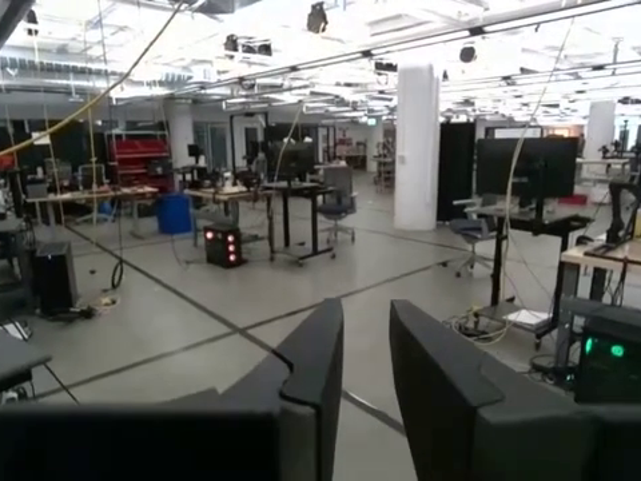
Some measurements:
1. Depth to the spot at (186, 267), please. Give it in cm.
About 530.3 centimetres.
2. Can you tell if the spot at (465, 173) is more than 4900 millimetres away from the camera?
yes
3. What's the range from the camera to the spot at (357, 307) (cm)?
Roughly 412.7 centimetres.
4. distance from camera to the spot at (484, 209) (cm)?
Somewhere near 350.4 centimetres.
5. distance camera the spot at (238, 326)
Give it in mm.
Maybe 3728 millimetres.
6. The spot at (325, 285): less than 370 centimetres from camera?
no
